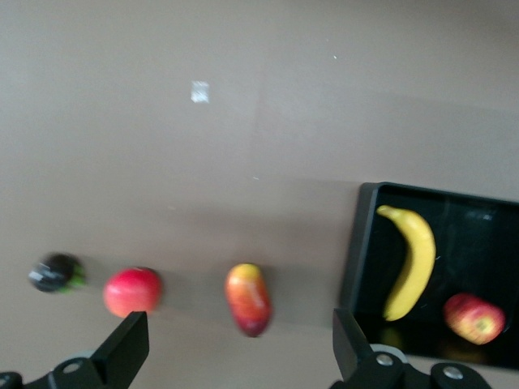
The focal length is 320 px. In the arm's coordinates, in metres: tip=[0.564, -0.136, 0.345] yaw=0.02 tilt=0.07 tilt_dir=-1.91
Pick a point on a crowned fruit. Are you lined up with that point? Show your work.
Crowned fruit: pixel (133, 291)
Spot straight below the gripper: (261, 202)
Error right in the picture: about -0.195 m
Error up in the picture: about -0.122 m
Picture right, in the arm's axes = (cos(yaw), sin(yaw)) = (cos(0.02), sin(0.02)) = (1.000, 0.020)
Picture up, in the arm's axes = (-sin(yaw), cos(yaw)) = (-0.020, 1.000)
Move = error right * picture right + error up * picture up = -0.195 * (1.000, 0.020) + (-0.122) * (-0.020, 1.000) = (-0.193, -0.126) m
Target = tip + move = (0.564, -0.136) + (-0.193, -0.126) = (0.371, -0.262) m
Distance to move = sqrt((-0.193)^2 + (-0.126)^2) = 0.230 m
Lined up (within 0.02 m)? 0.230 >= 0.02, so no
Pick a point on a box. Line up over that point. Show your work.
Box: pixel (361, 243)
Spot straight below the gripper: (261, 202)
Error right in the picture: about 0.140 m
Error up in the picture: about -0.046 m
Picture right, in the arm's axes = (cos(yaw), sin(yaw)) = (cos(0.02), sin(0.02)) = (1.000, 0.020)
Picture up, in the arm's axes = (-sin(yaw), cos(yaw)) = (-0.020, 1.000)
Move = error right * picture right + error up * picture up = 0.140 * (1.000, 0.020) + (-0.046) * (-0.020, 1.000) = (0.141, -0.043) m
Target = tip + move = (0.564, -0.136) + (0.141, -0.043) = (0.705, -0.179) m
Distance to move = sqrt(0.141^2 + (-0.043)^2) = 0.147 m
Lined up before moving (within 0.02 m)? 0.147 >= 0.02, so no
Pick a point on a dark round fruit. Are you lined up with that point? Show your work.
Dark round fruit: pixel (55, 272)
Spot straight below the gripper: (261, 202)
Error right in the picture: about -0.320 m
Error up in the picture: about -0.094 m
Picture right, in the arm's axes = (cos(yaw), sin(yaw)) = (cos(0.02), sin(0.02)) = (1.000, 0.020)
Picture up, in the arm's axes = (-sin(yaw), cos(yaw)) = (-0.020, 1.000)
Move = error right * picture right + error up * picture up = -0.320 * (1.000, 0.020) + (-0.094) * (-0.020, 1.000) = (-0.318, -0.100) m
Target = tip + move = (0.564, -0.136) + (-0.318, -0.100) = (0.246, -0.236) m
Distance to move = sqrt((-0.318)^2 + (-0.100)^2) = 0.333 m
Lined up (within 0.02 m)? 0.333 >= 0.02, so no
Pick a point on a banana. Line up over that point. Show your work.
Banana: pixel (411, 259)
Spot straight below the gripper: (261, 202)
Error right in the picture: about 0.238 m
Error up in the picture: about -0.093 m
Picture right, in the arm's axes = (cos(yaw), sin(yaw)) = (cos(0.02), sin(0.02)) = (1.000, 0.020)
Picture up, in the arm's axes = (-sin(yaw), cos(yaw)) = (-0.020, 1.000)
Move = error right * picture right + error up * picture up = 0.238 * (1.000, 0.020) + (-0.093) * (-0.020, 1.000) = (0.240, -0.088) m
Target = tip + move = (0.564, -0.136) + (0.240, -0.088) = (0.804, -0.224) m
Distance to move = sqrt(0.240^2 + (-0.088)^2) = 0.256 m
Lined up before moving (within 0.02 m)? 0.256 >= 0.02, so no
